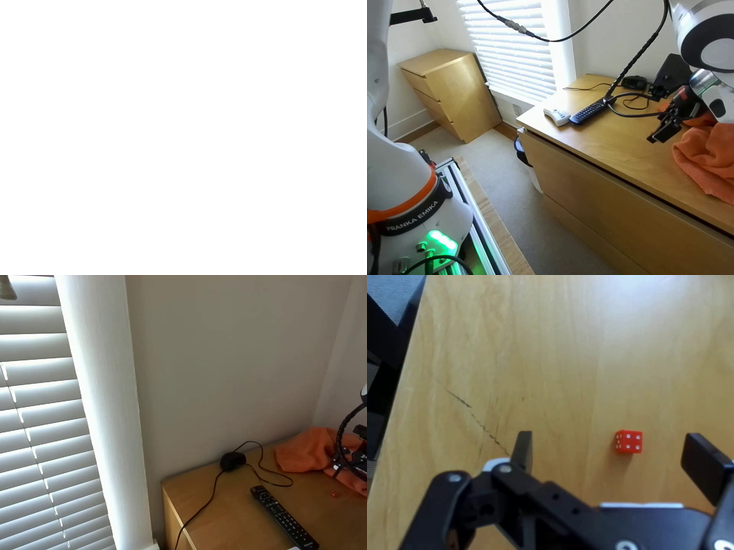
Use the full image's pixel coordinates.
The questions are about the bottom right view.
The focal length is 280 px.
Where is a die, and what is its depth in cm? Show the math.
Location: (628, 441)
Edge pixels: (615, 441), (641, 441)
Apparent size = 641 − 615 = 26 px
True size ≈ 1.9 cm
Depth = focal length × true size ÷ apparent size = 280 × 1.9 ÷ 26 = 20.5 cm
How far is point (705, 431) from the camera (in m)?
0.22
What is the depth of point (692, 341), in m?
0.24
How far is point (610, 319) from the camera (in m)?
0.23
